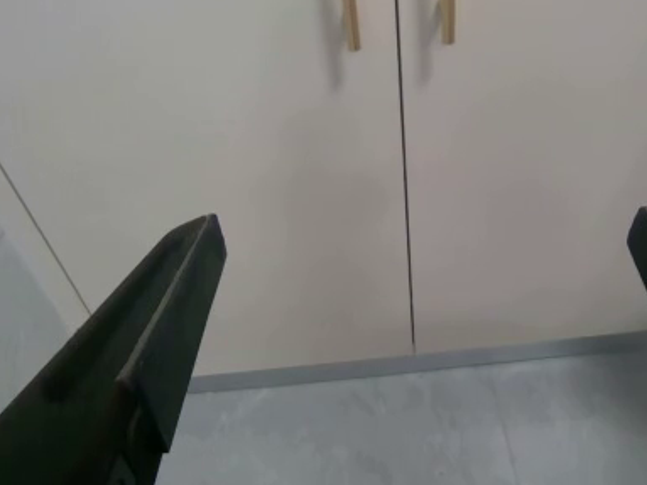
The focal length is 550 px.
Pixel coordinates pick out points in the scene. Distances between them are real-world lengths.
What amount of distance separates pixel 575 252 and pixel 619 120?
0.184 m

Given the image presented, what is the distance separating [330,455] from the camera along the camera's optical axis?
83.5 centimetres

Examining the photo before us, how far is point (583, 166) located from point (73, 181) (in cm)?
53.9

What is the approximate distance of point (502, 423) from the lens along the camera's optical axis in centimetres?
81.5

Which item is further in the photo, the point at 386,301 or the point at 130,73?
the point at 386,301

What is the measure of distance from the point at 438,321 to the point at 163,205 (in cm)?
38.6

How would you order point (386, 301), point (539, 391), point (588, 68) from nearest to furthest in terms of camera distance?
point (588, 68) → point (386, 301) → point (539, 391)

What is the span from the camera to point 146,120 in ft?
1.801

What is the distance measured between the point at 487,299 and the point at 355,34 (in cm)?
40.7

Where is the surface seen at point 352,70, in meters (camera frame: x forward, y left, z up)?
(0.509, -0.027, 0.159)

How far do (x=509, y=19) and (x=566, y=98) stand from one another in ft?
0.345

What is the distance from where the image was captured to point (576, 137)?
548 mm

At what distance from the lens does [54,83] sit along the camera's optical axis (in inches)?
20.70

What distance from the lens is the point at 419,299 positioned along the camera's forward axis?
0.718m

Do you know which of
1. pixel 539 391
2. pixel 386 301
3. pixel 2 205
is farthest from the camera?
pixel 539 391

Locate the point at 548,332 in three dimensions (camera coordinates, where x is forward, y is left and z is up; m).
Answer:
(0.757, -0.324, -0.129)

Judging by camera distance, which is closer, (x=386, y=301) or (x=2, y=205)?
(x=2, y=205)

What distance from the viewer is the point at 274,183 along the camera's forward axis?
0.596m

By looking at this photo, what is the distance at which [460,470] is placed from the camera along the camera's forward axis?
77.5 centimetres

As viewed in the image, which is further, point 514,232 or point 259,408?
point 259,408

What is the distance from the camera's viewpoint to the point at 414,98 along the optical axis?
20.70 inches

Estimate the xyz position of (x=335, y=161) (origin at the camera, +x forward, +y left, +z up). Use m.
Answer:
(0.575, -0.013, 0.085)

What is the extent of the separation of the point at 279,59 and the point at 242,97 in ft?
0.171
